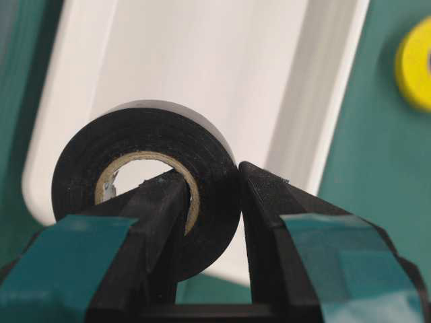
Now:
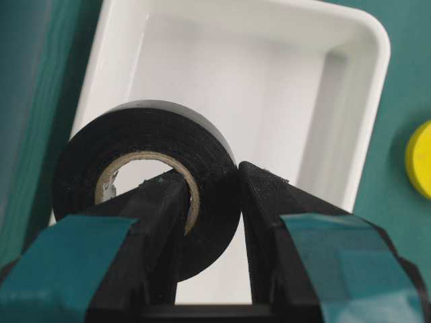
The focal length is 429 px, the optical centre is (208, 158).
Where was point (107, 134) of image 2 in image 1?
moved
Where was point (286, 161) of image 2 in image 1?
[276, 67]
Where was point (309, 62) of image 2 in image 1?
out of view
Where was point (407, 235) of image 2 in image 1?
[395, 143]
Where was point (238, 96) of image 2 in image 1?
[229, 2]
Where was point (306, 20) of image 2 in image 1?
out of view
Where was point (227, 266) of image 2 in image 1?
hidden
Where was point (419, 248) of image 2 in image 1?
[406, 156]
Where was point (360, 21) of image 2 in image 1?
out of view
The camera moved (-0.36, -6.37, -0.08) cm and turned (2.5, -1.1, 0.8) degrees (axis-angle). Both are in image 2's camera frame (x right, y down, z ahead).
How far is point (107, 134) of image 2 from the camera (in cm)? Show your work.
In image 1: it moved, so can't triangulate
Depth by eye ≈ 14.4 cm
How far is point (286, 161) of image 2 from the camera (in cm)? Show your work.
In image 1: (276, 67)
Lens distortion: small
With the camera's turn undone = (276, 67) rotated by (-2.5, 1.1, -0.8) degrees = (283, 85)
Disparity in y = 85 - 161 = -76 px
Pixels from centre = 85 - 158 = -73 px
Depth = (focal length · move down - pixels from centre · move ahead) / disparity = (429 · (-6.37) - (-73) · (-0.08)) / (-76) = (-2732.73 - 5.84) / (-76) = -2738.57 / (-76) = 36.0 cm
